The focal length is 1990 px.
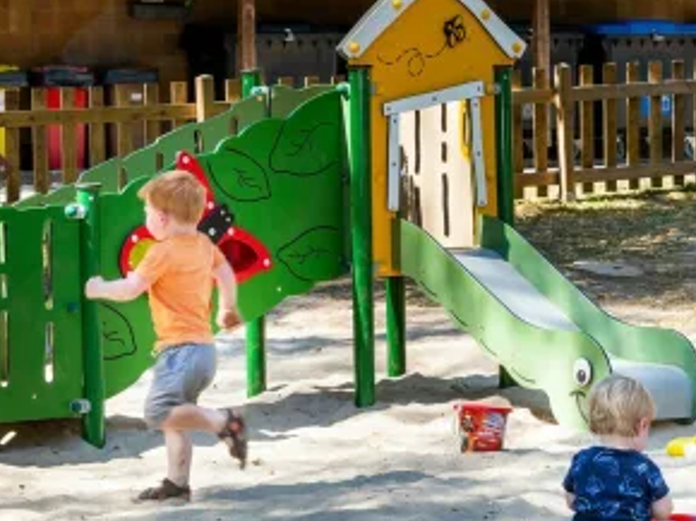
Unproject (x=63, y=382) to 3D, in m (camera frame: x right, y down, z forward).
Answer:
(-1.09, 0.47, 7.82)

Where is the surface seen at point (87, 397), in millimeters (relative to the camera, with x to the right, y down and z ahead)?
(-1007, 528, 7853)

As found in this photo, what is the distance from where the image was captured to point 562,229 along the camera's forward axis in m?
15.5

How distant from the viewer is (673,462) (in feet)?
23.9

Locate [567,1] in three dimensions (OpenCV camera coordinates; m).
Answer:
(2.66, -3.15, 24.01)

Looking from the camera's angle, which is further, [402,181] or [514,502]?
[402,181]

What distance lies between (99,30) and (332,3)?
2.80 metres

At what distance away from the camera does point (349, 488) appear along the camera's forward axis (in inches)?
278

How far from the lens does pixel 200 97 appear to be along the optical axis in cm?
1528

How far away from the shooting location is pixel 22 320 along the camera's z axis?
25.3 ft

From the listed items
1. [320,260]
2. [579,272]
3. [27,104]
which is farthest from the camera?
[27,104]

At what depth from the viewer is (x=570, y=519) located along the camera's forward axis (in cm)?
616

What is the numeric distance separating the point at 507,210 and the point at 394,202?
730 mm

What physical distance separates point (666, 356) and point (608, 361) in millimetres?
532

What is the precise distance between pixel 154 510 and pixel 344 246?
2.40 meters

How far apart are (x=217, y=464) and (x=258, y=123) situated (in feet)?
5.44

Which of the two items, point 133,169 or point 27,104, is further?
point 27,104

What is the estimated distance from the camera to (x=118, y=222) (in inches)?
315

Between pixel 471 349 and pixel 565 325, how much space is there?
79.0 inches

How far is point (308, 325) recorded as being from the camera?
11283mm

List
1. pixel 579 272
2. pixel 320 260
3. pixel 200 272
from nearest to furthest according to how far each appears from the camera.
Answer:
pixel 200 272 → pixel 320 260 → pixel 579 272

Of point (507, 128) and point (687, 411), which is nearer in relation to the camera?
point (687, 411)

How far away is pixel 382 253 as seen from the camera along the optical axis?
29.0 ft
